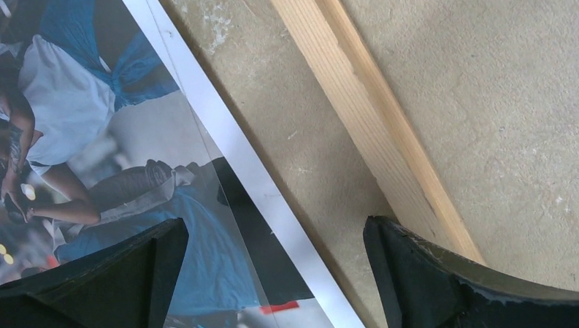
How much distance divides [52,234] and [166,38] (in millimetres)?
158

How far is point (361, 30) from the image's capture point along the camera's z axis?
0.429ft

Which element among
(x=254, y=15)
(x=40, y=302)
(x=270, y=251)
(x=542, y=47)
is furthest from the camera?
(x=270, y=251)

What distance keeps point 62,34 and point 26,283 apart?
0.146 m

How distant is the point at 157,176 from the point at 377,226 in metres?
0.120

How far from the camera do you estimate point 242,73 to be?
5.86 inches

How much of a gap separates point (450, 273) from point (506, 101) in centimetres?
8.2

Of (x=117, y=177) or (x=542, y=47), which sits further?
(x=117, y=177)

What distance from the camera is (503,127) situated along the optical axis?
4.93 inches

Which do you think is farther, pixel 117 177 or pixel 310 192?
pixel 117 177

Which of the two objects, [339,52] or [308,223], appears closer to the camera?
[339,52]

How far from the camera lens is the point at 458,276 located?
76mm

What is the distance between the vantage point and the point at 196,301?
192 millimetres

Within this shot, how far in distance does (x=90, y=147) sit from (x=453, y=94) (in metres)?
0.191

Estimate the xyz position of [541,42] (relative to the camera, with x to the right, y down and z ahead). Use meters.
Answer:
(0.094, -0.045, 0.115)

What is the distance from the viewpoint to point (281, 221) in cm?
16.1

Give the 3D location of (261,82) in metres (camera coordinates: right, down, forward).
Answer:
(-0.013, -0.038, 0.147)

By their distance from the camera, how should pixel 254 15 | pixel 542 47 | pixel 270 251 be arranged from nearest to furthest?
pixel 542 47, pixel 254 15, pixel 270 251

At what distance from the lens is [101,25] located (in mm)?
159

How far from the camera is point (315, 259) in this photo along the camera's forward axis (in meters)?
0.161

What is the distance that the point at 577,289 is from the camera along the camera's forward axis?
13.3 centimetres

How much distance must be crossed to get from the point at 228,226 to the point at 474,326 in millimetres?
128

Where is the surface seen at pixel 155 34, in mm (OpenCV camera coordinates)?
(-65, -62, 153)
